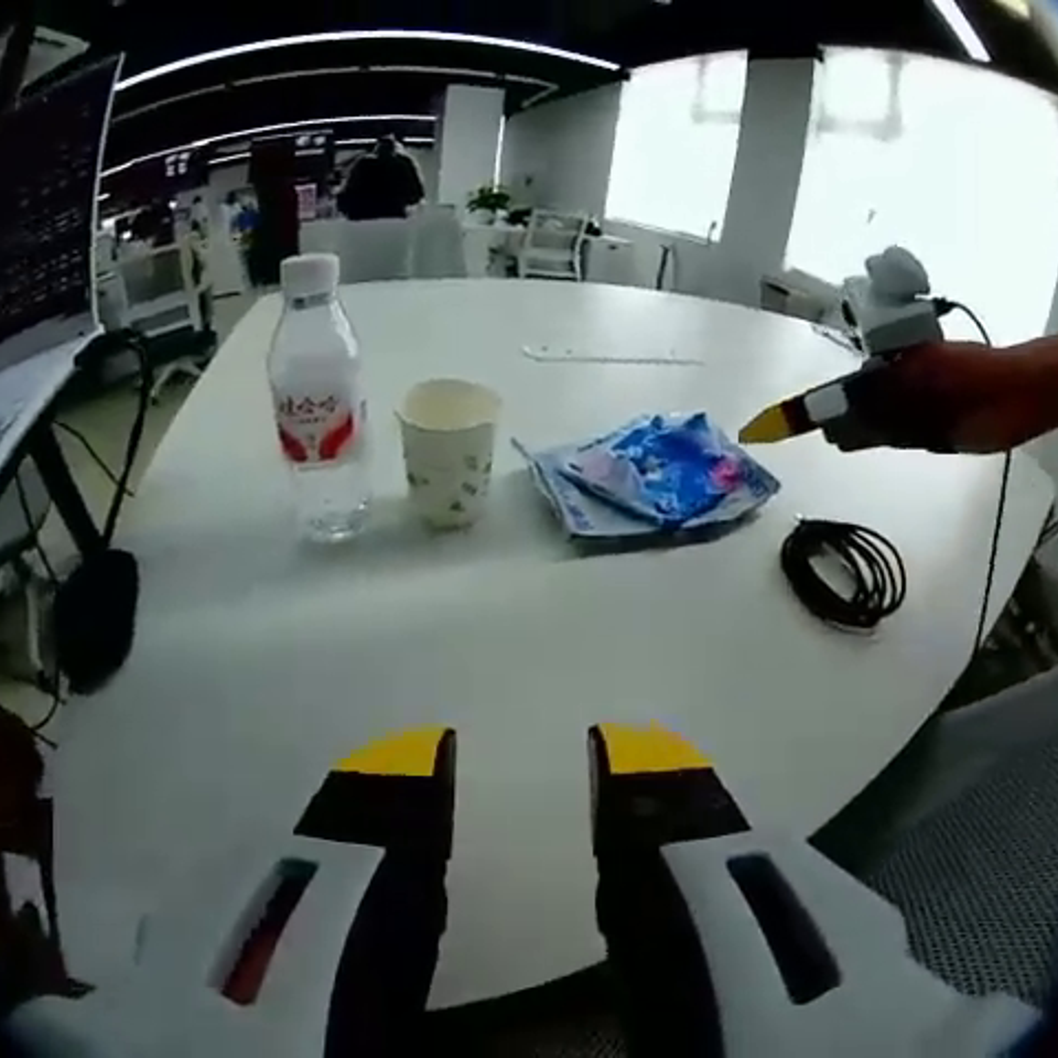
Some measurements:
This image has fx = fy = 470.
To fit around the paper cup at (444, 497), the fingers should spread 5.3 cm.
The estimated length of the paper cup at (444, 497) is 10.0 cm.
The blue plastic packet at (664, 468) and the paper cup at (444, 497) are 17.8 cm apart.
